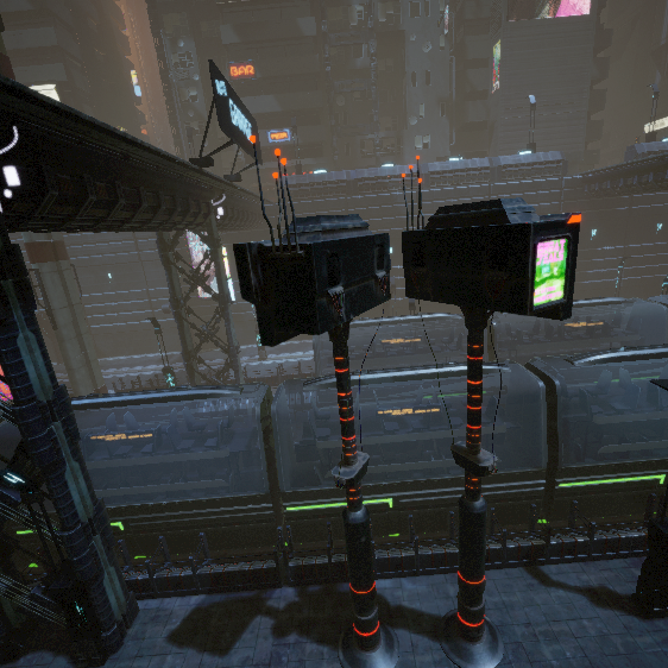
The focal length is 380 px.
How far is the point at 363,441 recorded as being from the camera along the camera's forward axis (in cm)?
1110

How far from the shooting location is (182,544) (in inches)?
471

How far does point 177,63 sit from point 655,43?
6284 cm

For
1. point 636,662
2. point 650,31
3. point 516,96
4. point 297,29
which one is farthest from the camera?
point 650,31

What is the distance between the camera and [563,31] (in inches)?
1515

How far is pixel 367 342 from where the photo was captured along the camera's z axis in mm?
32523

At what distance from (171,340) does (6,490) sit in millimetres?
28664

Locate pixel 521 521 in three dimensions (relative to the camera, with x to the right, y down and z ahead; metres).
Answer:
(6.01, 6.03, 11.81)

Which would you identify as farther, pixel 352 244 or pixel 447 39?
pixel 447 39

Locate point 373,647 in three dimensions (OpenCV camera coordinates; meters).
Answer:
(0.91, 7.13, 8.32)

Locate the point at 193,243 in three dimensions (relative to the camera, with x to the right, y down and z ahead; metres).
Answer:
(-11.95, -7.64, 33.02)

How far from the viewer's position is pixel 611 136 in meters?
62.6

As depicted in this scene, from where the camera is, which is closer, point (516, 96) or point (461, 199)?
point (461, 199)

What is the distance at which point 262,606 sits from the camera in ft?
32.6

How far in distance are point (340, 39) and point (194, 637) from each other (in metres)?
48.7

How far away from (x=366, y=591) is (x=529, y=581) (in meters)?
5.08

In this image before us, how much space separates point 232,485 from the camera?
1210cm

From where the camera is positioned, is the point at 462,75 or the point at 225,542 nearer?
the point at 225,542

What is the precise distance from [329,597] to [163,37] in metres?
48.4

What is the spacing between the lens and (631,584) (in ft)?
30.9

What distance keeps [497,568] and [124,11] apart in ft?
280

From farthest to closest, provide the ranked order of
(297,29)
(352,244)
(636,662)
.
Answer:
(297,29), (636,662), (352,244)

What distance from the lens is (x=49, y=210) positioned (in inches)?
339
